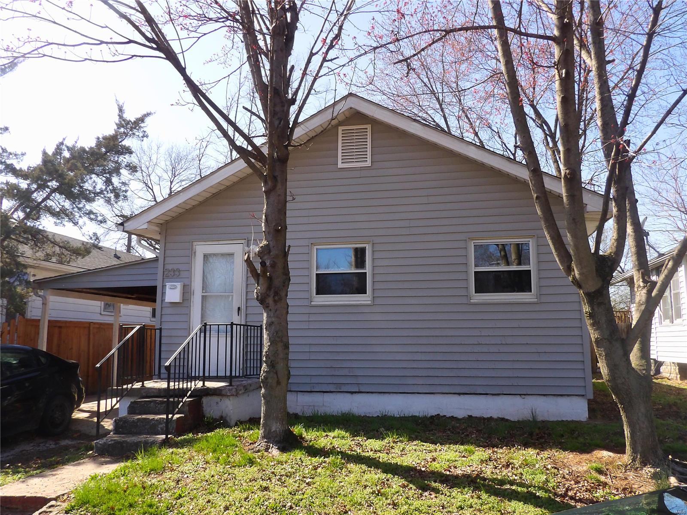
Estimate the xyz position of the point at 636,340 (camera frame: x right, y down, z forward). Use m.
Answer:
(3.17, 0.90, 5.59)

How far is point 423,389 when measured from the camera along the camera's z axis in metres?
8.47

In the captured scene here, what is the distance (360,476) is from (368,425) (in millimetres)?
2293

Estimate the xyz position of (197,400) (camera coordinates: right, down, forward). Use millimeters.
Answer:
(-2076, 2030, 7348)

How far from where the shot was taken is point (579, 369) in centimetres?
816

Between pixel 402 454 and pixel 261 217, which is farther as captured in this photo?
pixel 261 217

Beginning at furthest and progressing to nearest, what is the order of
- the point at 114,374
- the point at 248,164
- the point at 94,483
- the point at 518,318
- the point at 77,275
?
the point at 114,374 > the point at 77,275 > the point at 518,318 > the point at 248,164 > the point at 94,483

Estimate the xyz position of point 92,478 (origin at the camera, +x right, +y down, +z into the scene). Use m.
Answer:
(-2.57, 2.26, 5.31)

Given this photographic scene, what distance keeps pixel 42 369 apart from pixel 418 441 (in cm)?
613

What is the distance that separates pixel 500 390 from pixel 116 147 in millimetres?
13820

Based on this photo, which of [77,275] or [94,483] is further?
[77,275]

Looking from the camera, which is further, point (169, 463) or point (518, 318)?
point (518, 318)

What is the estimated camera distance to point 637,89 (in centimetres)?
590

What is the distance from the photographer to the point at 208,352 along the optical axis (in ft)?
30.0

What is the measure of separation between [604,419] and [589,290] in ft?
12.4

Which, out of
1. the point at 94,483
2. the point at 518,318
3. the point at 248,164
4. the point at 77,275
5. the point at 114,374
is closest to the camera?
the point at 94,483

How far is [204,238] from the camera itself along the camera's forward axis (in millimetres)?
9508

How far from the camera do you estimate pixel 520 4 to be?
6.65 m

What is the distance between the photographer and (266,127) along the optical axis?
20.7 ft

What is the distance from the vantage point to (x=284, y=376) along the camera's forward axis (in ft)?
19.7

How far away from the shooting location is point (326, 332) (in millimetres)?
8898

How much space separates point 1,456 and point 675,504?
26.3 ft

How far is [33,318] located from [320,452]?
1315cm
